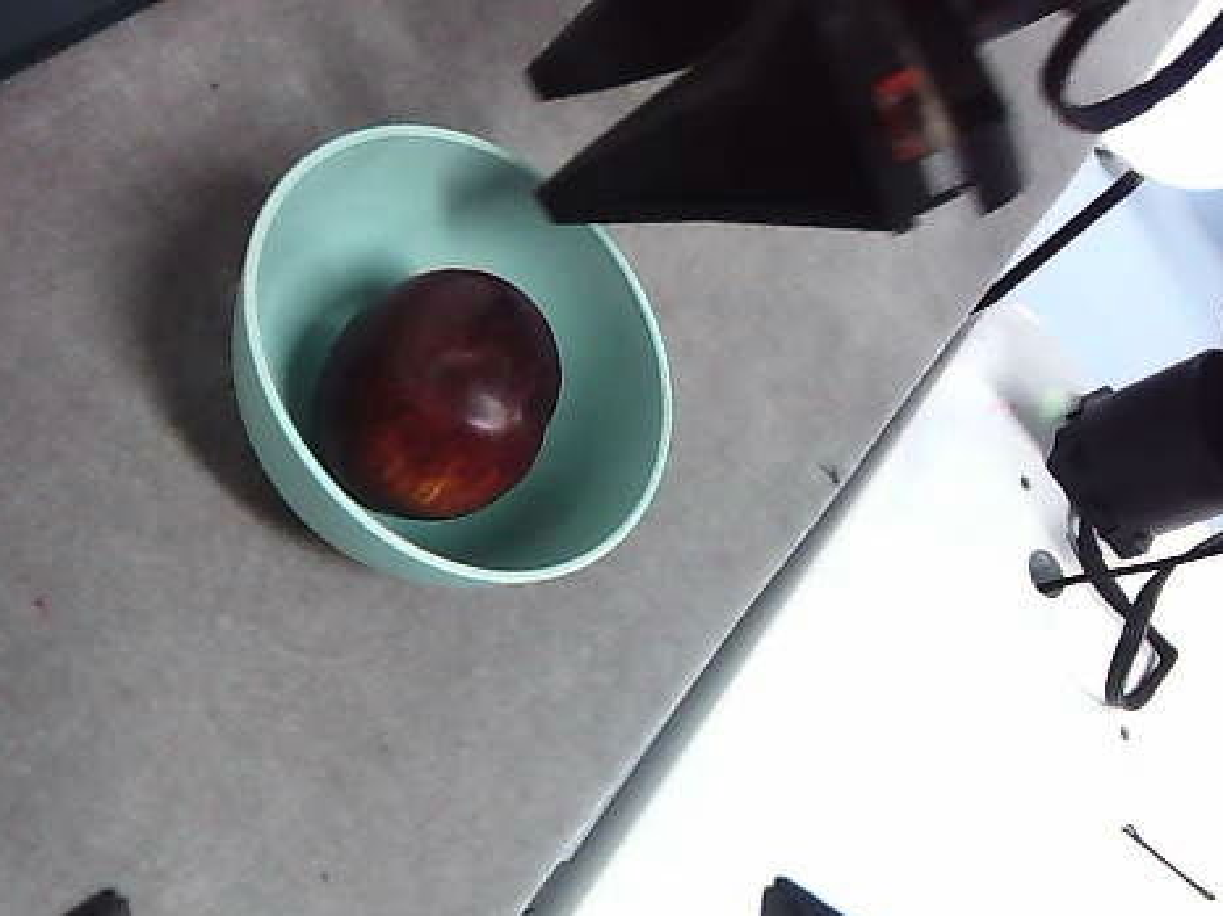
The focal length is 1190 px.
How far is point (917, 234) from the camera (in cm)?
48.6
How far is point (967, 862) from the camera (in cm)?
41.5
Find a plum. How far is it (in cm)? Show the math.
Location: (442, 397)
Endpoints: (409, 515), (469, 273)
Apparent span = sqrt((469 - 409)^2 + (515 - 273)^2) = 249 px
True span ≈ 6.2 cm
Distance = focal length * true span / apparent span = 1190 * 6.2 / 249 = 29.6 cm
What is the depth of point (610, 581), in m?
0.370
